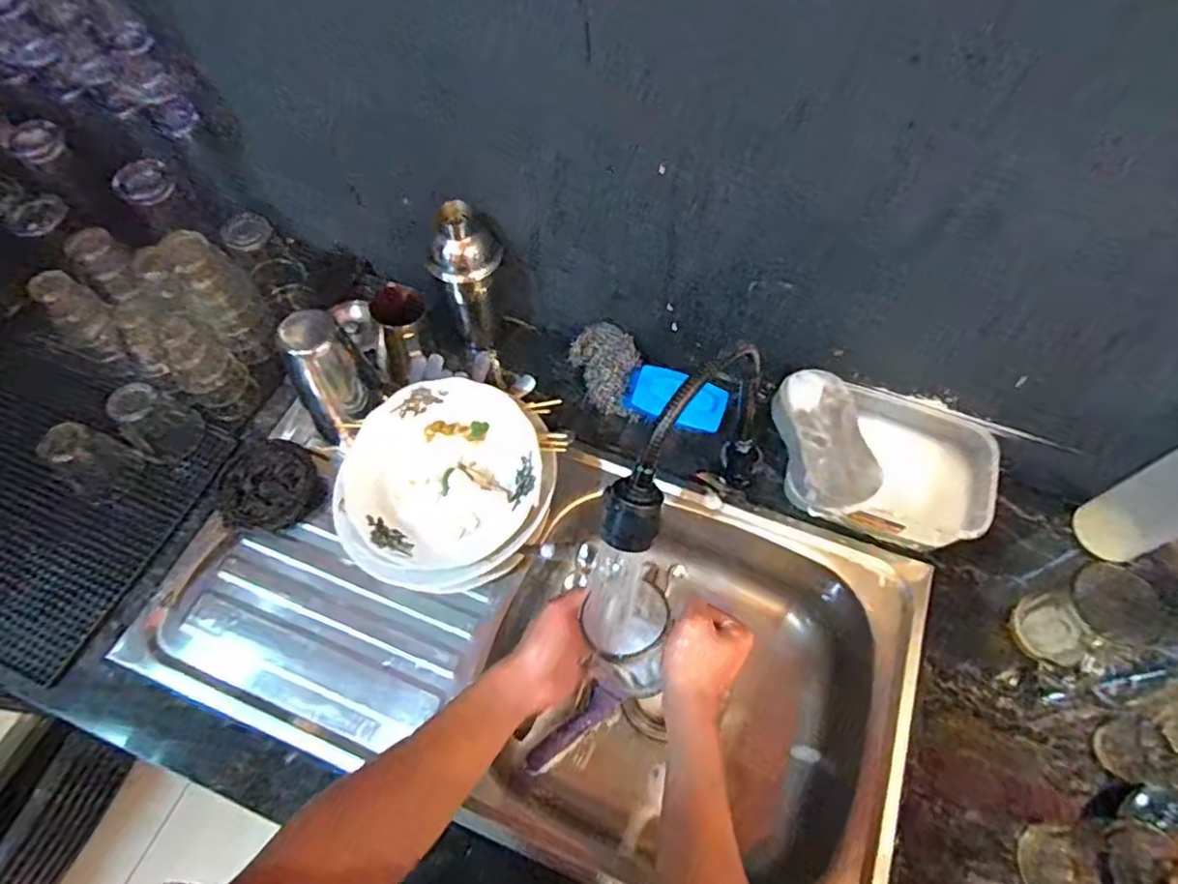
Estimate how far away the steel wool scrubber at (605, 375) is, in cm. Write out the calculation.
Edge pixels: (605, 321), (605, 415)
True size ≈ 11.4 cm
Apparent size = 415 - 321 = 94 px
Focal length ≈ 640 px
Distance from the camera = focal length * true size / apparent size = 640 * 11.4 / 94 = 77.6 cm
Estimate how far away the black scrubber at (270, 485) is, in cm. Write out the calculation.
Edge pixels: (215, 491), (326, 490)
True size ≈ 12.3 cm
Apparent size = sqrt((326 - 215)^2 + (491 - 490)^2) = 111 px
Distance from the camera = focal length * true size / apparent size = 640 * 12.3 / 111 = 70.9 cm
